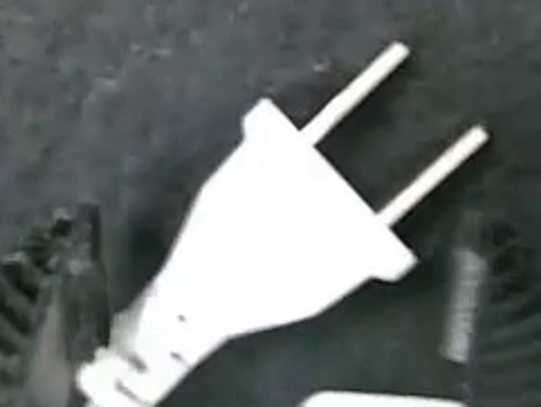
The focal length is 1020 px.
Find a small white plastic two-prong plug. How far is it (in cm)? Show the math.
Pixel: (277, 239)
Endpoints: (199, 193), (349, 292)
Span in pixels = √((349 − 199)² + (292 − 193)²) = 180 px
True span ≈ 2.0 cm
Distance = focal length × true span / span in pixels = 1020 × 2.0 / 180 = 11.3 cm
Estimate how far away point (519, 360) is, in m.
0.10
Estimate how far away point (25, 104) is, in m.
0.12
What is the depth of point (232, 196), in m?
0.12
